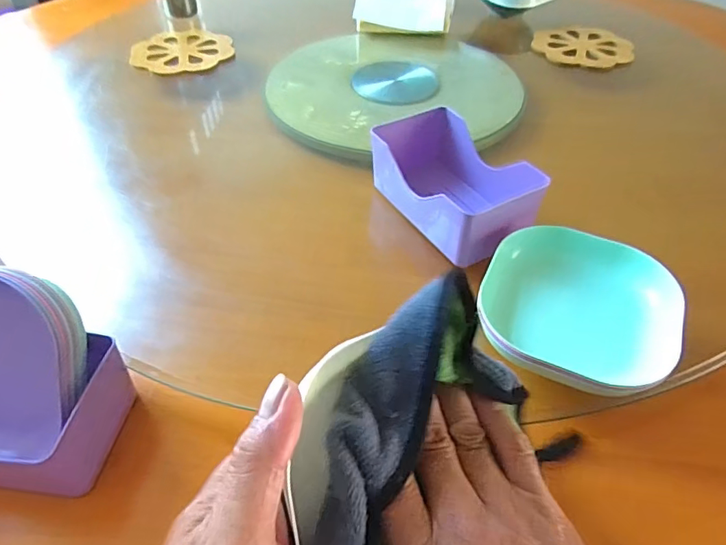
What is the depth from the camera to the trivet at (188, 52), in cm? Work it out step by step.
Edge pixels: (128, 58), (234, 48)
Real size across the line of sight ≈ 15.3 cm
Size in the image = √((234 - 128)² + (58 - 48)²) = 106 px
Focal length ≈ 500 px
Distance = focal length × real size / size in the image = 500 × 15.3 / 106 = 72.2 cm
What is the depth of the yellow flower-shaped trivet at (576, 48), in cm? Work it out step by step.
Edge pixels: (530, 43), (635, 54)
Real size across the line of sight ≈ 15.3 cm
Size in the image = √((635 - 530)² + (54 - 43)²) = 106 px
Distance = focal length × real size / size in the image = 500 × 15.3 / 106 = 72.2 cm
